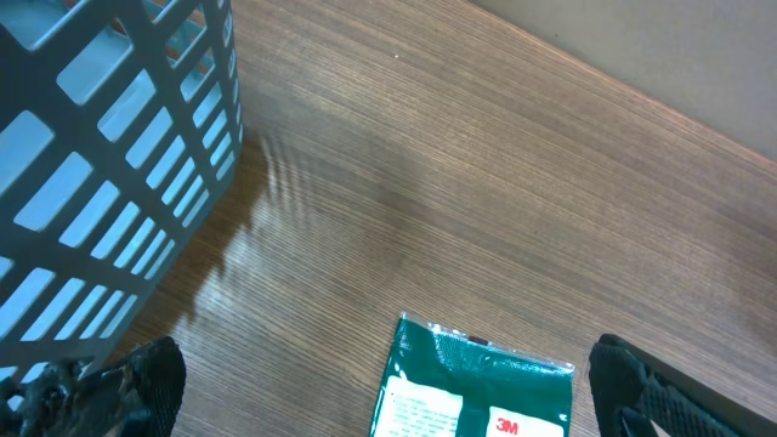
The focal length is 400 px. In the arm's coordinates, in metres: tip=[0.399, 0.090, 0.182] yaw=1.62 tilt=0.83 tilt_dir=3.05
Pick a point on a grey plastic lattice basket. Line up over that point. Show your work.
Grey plastic lattice basket: at (123, 128)
Where the gripper would land: (346, 366)
Error right in the picture ≈ -0.093 m
Error up in the picture ≈ 0.080 m
Picture right, in the arm's axes = (cos(yaw), sin(yaw)) = (cos(1.62), sin(1.62)) = (-0.049, 0.999)
Picture up, in the arm's axes = (-sin(yaw), cos(yaw)) = (-0.999, -0.049)
Move = error right × picture right + error up × picture up = -0.093 × (-0.049, 0.999) + 0.080 × (-0.999, -0.049) = (-0.075, -0.097) m
Target = tip + move = (0.399, 0.090) + (-0.075, -0.097) = (0.324, -0.007) m
Length of the move = √((-0.075)² + (-0.097)²) = 0.123 m
Lined up already (within 0.02 m)? 0.123 ≥ 0.02, so no
